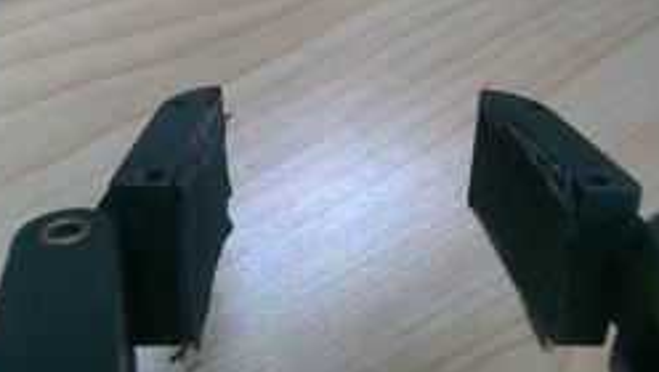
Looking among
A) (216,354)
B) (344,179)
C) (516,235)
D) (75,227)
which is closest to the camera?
(75,227)

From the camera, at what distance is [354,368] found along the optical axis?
0.127 m

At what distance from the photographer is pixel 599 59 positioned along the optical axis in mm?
184

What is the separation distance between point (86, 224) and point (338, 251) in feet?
0.240

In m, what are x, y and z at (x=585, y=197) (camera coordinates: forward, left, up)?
(0.077, -0.034, -0.001)

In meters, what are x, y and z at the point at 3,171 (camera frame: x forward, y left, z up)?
(0.133, 0.076, 0.003)

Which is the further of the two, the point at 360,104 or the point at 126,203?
the point at 360,104

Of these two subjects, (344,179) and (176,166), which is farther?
(344,179)

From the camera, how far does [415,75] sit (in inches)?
6.61

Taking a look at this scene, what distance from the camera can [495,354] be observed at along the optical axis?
134 mm

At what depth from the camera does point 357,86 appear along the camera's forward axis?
16.2 cm

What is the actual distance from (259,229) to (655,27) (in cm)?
15.5

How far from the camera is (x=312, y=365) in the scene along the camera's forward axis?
126 millimetres

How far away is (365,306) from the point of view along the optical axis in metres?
0.134

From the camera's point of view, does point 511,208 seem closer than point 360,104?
Yes

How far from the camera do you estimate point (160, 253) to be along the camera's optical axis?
0.261ft

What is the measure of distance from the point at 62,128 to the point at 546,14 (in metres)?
0.153

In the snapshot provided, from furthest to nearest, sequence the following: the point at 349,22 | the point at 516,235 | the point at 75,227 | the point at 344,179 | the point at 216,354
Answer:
the point at 349,22 > the point at 344,179 > the point at 216,354 > the point at 516,235 > the point at 75,227

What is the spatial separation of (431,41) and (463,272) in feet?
0.240

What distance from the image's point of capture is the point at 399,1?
181 mm

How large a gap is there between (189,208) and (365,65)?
0.323ft

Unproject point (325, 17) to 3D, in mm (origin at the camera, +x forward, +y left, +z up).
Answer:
(172, 1, 51)

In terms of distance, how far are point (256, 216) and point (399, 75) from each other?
6.1 cm
